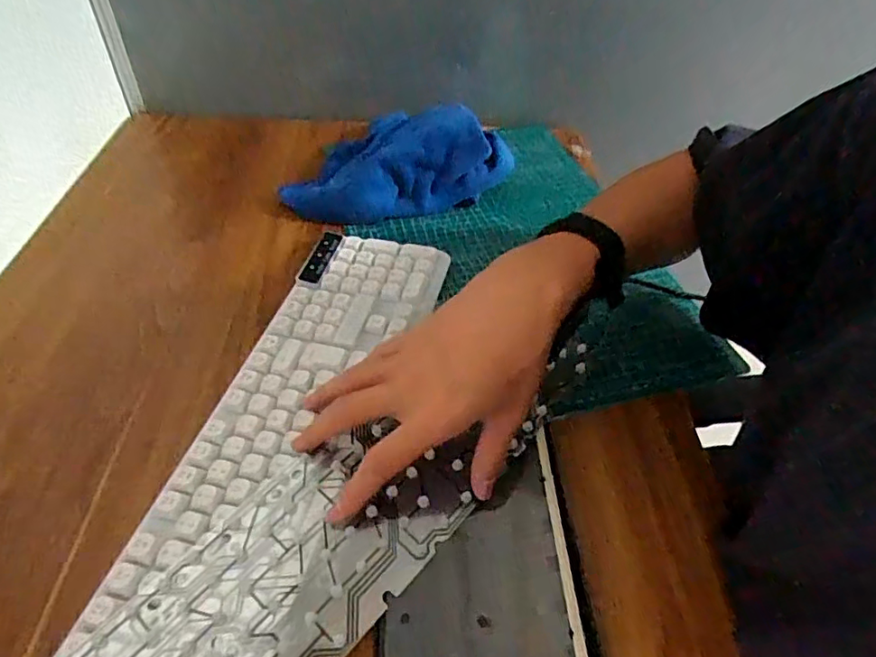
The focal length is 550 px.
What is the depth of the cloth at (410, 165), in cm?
59.3
